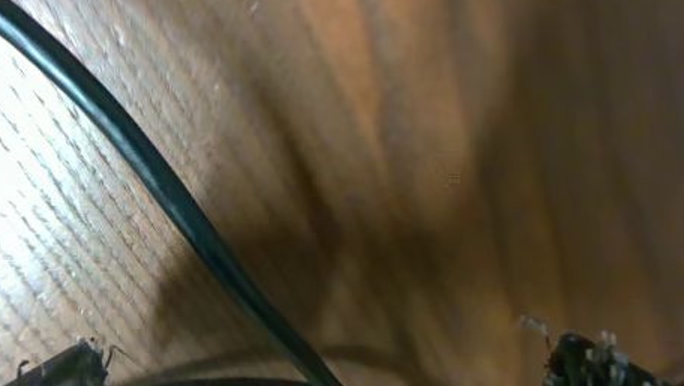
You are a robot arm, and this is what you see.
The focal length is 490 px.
**camera to point (498, 355) distance pls
[cm] Digits only.**
13.4

**Depth comparison between point (141, 81) and point (600, 263): which is farther?**
point (600, 263)

**Need depth of point (263, 280) from the camera. [cm] Digits only.**
11.4

**Let me know whether point (309, 83) is farther from the camera than 6 centimetres. Write 1 for yes and 0 for no.**
1

**What's the camera depth reading for point (78, 209) in cm? Digits only.**
10.1

